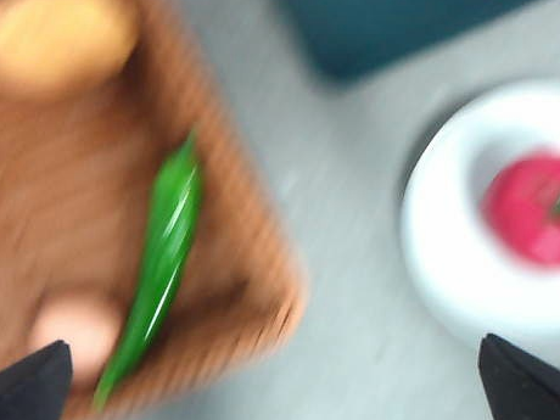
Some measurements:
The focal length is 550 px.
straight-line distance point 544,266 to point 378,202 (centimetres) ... 11.5
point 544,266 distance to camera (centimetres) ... 34.7
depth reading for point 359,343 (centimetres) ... 38.8
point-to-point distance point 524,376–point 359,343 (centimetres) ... 29.4
